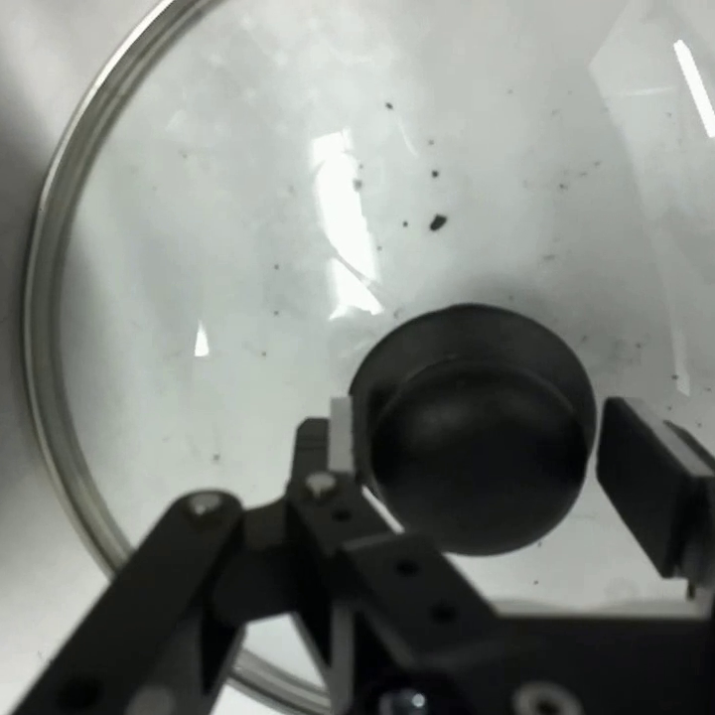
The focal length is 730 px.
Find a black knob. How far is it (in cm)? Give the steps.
Location: (479, 478)
Edges: (462, 304), (489, 556)
Apparent span = √((489 - 462)² + (556 - 304)²) = 253 px
Physical span ≈ 5.8 cm
Distance = focal length × physical span / apparent span = 730 × 5.8 / 253 = 16.7 cm
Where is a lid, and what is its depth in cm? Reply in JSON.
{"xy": [208, 219], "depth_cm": 19.9}
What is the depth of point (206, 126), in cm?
19.1
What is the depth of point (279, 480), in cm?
22.2
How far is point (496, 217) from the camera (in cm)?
19.2
